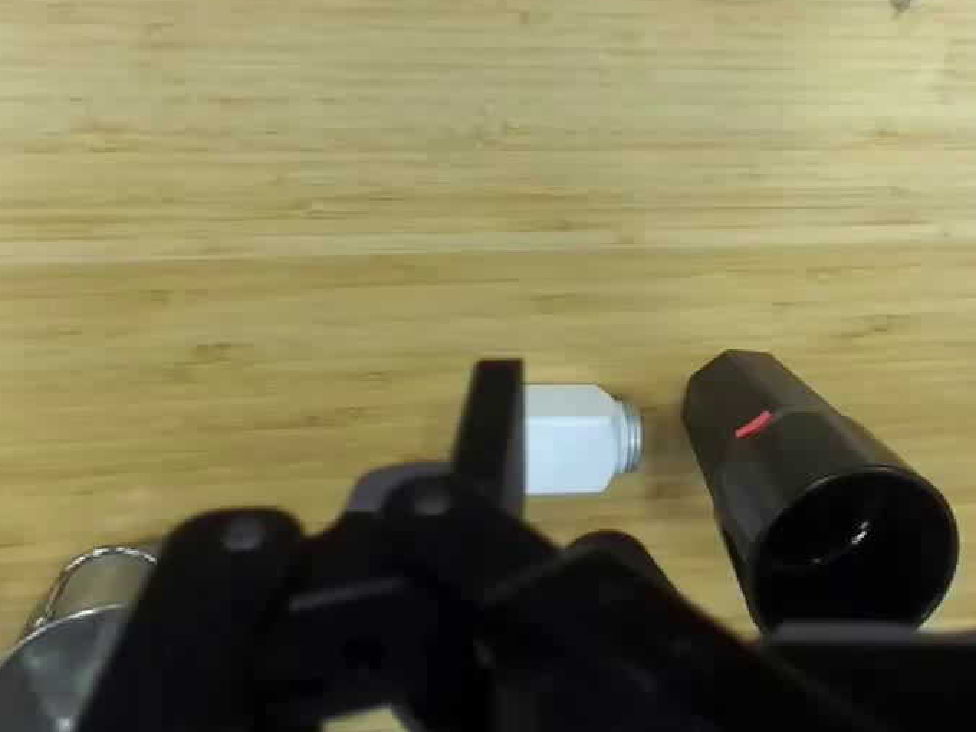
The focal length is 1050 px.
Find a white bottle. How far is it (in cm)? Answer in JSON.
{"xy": [581, 422], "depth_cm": 43.8}
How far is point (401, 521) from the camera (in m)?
0.111
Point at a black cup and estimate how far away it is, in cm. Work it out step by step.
Pixel: (835, 522)
Edge pixels: (721, 522), (900, 460)
Span in pixels = √((900 - 721)² + (522 - 460)²) = 189 px
Real span ≈ 7.1 cm
Distance from the camera = focal length × real span / span in pixels = 1050 × 7.1 / 189 = 39.4 cm
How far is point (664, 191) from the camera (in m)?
0.453
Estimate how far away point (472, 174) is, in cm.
43.2
